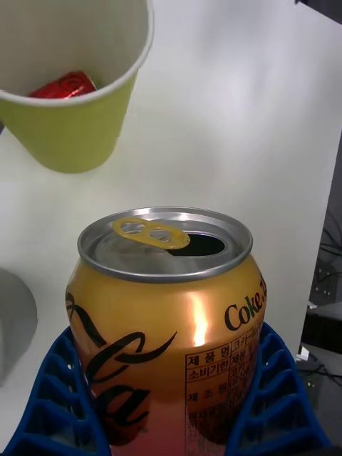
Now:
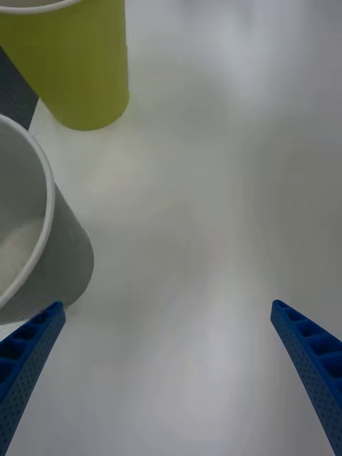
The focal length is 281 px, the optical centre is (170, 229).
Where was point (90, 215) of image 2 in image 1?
[43, 272]
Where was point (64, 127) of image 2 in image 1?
[35, 160]
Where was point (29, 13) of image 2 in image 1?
[18, 101]
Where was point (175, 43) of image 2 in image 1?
[179, 93]
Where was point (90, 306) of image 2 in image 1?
[22, 374]
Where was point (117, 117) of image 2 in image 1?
[98, 164]
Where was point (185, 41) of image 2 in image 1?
[190, 94]
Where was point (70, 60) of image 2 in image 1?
[57, 134]
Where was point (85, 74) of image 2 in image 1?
[71, 143]
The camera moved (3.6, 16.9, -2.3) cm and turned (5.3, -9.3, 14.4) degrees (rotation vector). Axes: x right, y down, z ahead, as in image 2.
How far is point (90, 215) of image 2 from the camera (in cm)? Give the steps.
Match in image 1: (43, 272)
Lens distortion: small
With the camera's turn undone = (43, 272) rotated by (-5.3, 9.3, -14.4) degrees = (109, 320)
Parallax in y = 320 - 215 = 105 px
Pixels from centre = 320 - 229 = 91 px
Depth = (focal length * move down - pixels from centre * move ahead) / parallax = (281 * 16.9 - 91 * (-2.3)) / 105 = (4748.9 - (-209.3)) / 105 = 4958.2 / 105 = 47.2 cm
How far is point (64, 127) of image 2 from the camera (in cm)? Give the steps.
Match in image 1: (35, 160)
Lens distortion: small
With the camera's turn undone = (35, 160) rotated by (-5.3, 9.3, -14.4) degrees = (80, 218)
Parallax in y = 218 - 127 = 91 px
Pixels from centre = 218 - 229 = -11 px
Depth = (focal length * move down - pixels from centre * move ahead) / parallax = (281 * 16.9 - (-11) * (-2.3)) / 91 = (4748.9 - 25.3) / 91 = 4723.6 / 91 = 51.9 cm
